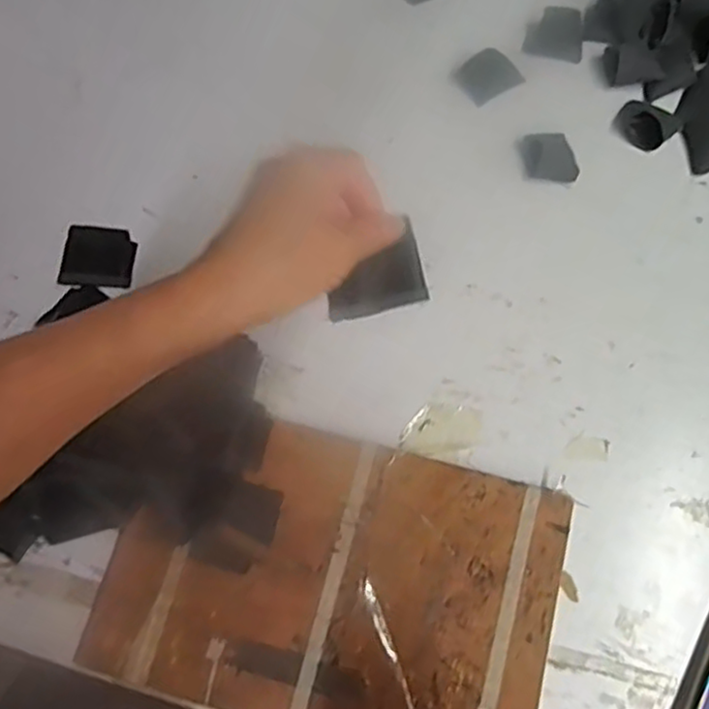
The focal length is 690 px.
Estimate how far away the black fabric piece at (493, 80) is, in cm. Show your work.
Edge pixels: (465, 92), (510, 60)
True size ≈ 4.4 cm
Size in pixels = sqrt((510 - 465)^2 + (92 - 60)^2) = 55 px
Depth = focal length * true size / size in pixels = 690 * 4.4 / 55 = 55.2 cm
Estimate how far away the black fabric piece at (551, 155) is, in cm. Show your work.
Edge pixels: (520, 158), (575, 158)
True size ≈ 4.2 cm
Size in pixels = 575 - 520 = 55 px
Depth = focal length * true size / size in pixels = 690 * 4.2 / 55 = 52.7 cm
